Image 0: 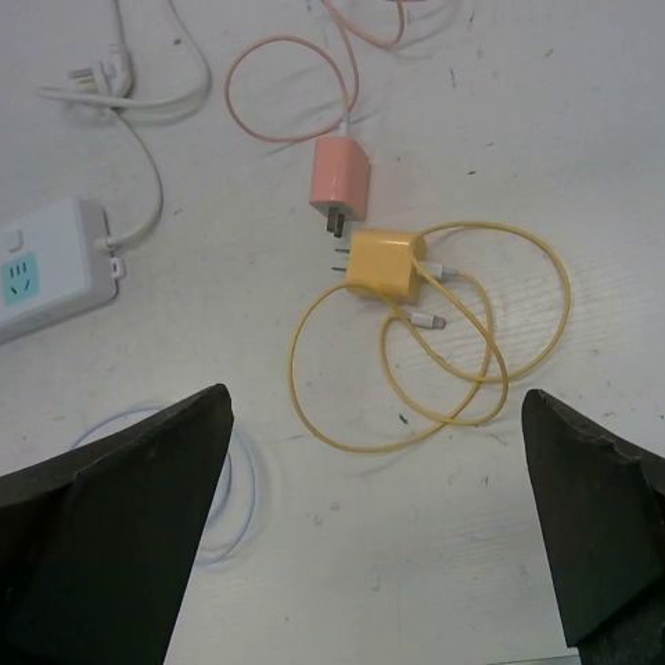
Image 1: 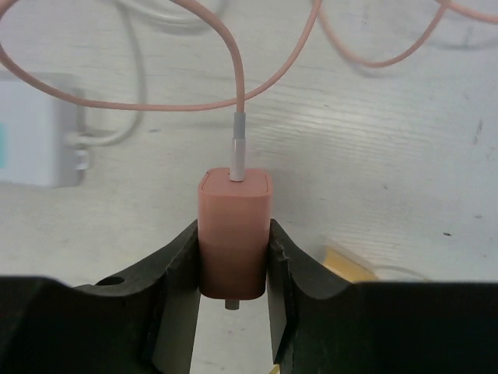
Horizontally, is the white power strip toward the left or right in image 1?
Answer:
Left
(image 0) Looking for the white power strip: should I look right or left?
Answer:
Left
